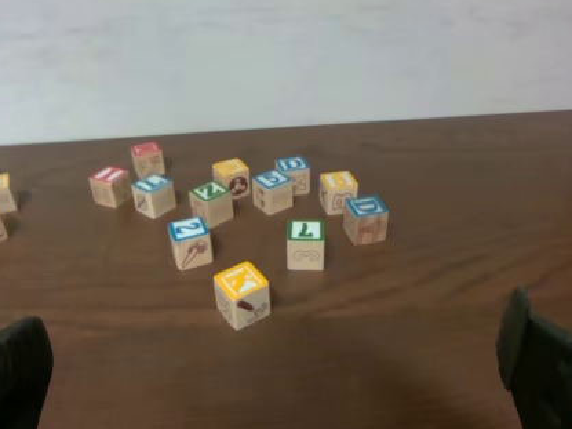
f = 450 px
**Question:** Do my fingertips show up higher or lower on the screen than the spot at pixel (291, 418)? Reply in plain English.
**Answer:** The fingertips are higher in the image.

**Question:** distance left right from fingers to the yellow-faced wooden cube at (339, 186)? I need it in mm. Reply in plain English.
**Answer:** Just about 64 millimetres right.

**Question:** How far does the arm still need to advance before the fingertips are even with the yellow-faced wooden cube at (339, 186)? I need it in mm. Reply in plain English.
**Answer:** About 319 millimetres.

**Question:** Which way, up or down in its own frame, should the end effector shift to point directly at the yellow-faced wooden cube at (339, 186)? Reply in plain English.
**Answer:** Move the gripper down.

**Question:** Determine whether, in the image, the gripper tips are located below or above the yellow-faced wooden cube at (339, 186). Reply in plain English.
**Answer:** The gripper tips appear below the yellow-faced wooden cube at (339, 186) in the image.

